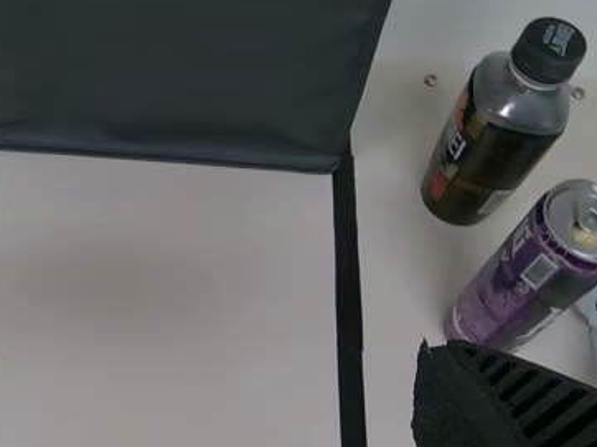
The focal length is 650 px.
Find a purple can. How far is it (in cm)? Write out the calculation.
Position in the image: (581, 230)
Edges: (507, 238), (571, 302)
Size in the image = √((571 − 507)² + (302 − 238)²) = 91 px
True size ≈ 5.2 cm
Depth = focal length × true size ÷ size in the image = 650 × 5.2 ÷ 91 = 37.1 cm
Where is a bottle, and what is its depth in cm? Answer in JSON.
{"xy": [512, 109], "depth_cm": 42.1}
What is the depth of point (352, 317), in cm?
48.5
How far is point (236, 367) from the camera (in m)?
0.463
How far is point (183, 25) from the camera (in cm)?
41.8
